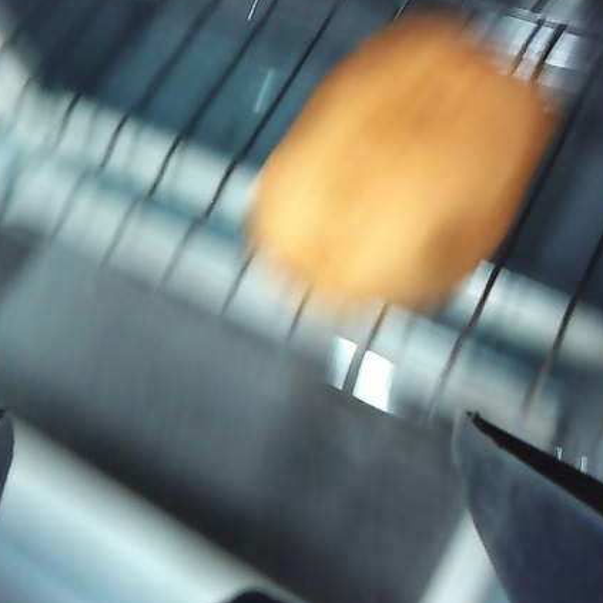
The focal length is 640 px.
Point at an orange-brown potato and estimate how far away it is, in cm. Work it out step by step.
Position in the image: (394, 183)
Edges: (312, 287), (495, 56)
Size in pixels = √((495 − 312)² + (287 − 56)²) = 295 px
Actual size ≈ 7.2 cm
Depth = focal length × actual size / size in pixels = 640 × 7.2 / 295 = 15.6 cm
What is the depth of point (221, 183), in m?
0.264
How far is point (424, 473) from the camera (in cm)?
24.0
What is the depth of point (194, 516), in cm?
24.9
